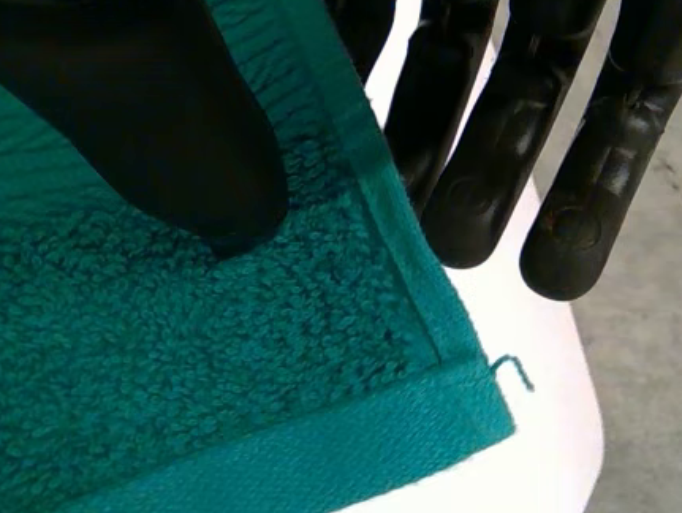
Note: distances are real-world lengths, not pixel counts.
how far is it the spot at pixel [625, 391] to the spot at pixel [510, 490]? They're about 233 mm apart.
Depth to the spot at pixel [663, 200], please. I'd estimate 501 mm.
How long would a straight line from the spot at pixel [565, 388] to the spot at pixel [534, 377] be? Just about 71 mm.
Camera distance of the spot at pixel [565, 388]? Approximately 507 mm.
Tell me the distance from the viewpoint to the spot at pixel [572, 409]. Close to 507 mm.
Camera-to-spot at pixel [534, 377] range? It's 455 mm away.
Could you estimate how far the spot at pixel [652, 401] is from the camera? Roughly 542 mm from the viewpoint.
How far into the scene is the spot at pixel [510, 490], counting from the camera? Maybe 382 mm.
